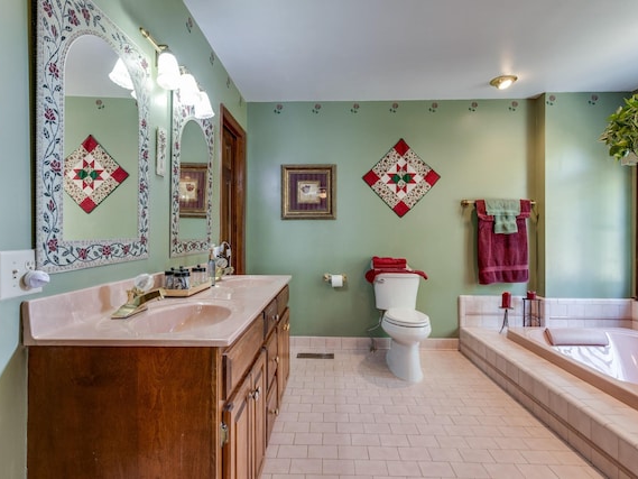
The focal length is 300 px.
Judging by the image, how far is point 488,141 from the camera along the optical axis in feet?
9.20

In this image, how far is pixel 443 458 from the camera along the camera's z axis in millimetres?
1478

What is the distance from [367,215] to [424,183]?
2.04 feet

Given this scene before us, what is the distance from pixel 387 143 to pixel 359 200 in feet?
1.99

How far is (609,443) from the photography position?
4.41 ft

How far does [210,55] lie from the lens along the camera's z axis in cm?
206

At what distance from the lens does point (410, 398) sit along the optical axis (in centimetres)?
201

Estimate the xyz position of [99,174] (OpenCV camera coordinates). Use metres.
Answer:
(-0.77, -0.23, 1.07)

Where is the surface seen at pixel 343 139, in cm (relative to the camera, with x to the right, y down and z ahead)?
(24, -95, 286)

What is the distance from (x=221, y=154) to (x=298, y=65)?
89 cm

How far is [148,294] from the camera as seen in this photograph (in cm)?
112

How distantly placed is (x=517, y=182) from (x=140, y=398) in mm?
3227

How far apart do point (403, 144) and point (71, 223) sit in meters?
2.60

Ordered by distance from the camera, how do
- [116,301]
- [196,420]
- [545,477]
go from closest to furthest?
[196,420] → [116,301] → [545,477]

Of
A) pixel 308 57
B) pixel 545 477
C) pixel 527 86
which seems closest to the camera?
pixel 545 477

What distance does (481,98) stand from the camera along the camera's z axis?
2.78 metres

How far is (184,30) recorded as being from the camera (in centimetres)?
170

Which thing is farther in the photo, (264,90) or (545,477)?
(264,90)

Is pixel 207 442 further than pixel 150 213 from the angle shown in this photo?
No

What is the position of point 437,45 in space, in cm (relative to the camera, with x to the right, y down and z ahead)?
(81, -132, 203)

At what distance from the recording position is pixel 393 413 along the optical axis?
1844 mm

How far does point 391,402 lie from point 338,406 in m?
0.36

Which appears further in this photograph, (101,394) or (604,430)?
(604,430)
